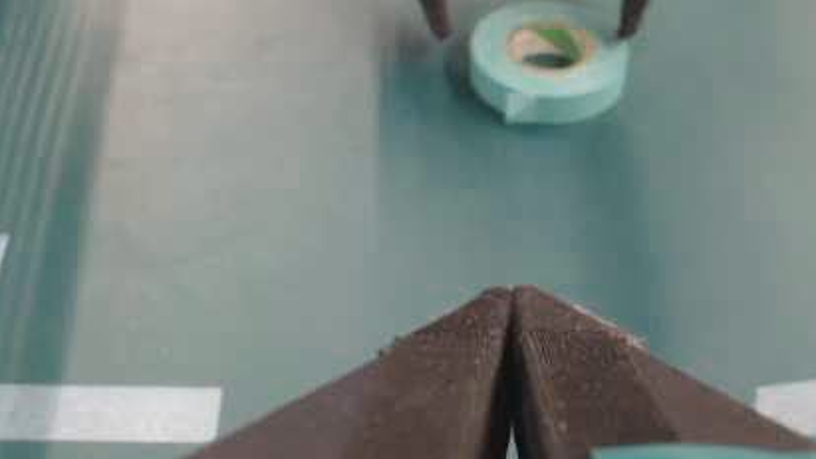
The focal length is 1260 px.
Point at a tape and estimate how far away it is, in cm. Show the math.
Location: (550, 60)
Opposite edges: (471, 62), (626, 62)
Span in pixels = 626 - 471 = 155 px
True span ≈ 5.2 cm
Distance from the camera = focal length · true span / span in pixels = 1260 · 5.2 / 155 = 42.3 cm
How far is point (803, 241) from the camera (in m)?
0.382
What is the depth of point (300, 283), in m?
0.361
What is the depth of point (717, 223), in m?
0.385
